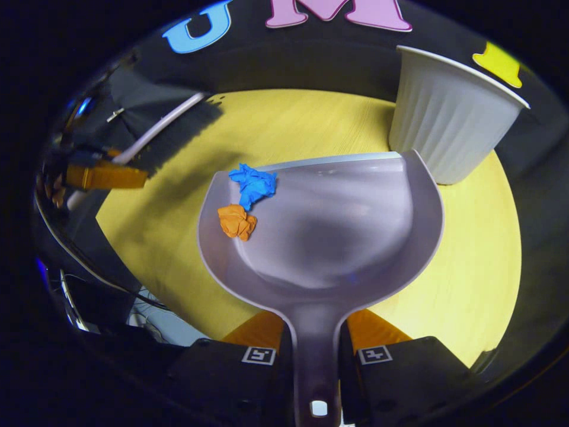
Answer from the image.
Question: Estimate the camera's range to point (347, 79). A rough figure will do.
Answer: 13 inches.

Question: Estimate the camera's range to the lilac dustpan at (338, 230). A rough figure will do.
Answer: 6 inches.

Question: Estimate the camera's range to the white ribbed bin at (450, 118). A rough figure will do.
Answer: 5 inches.

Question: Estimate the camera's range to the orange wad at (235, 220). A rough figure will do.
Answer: 7 inches.

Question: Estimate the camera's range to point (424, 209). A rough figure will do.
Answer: 5 inches.

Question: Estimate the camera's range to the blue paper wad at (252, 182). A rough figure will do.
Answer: 7 inches.

